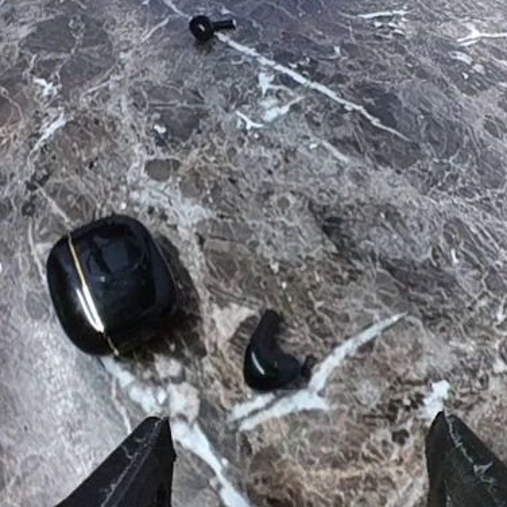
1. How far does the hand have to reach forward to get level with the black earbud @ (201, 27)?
It's 23.9 centimetres.
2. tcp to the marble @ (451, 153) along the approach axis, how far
14.8 centimetres forward.
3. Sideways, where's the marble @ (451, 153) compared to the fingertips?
7.5 centimetres right or so.
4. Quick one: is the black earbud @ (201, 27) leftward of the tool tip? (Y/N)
Y
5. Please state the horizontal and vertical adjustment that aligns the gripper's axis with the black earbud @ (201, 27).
Go 6.4 centimetres left and 7.2 centimetres up.
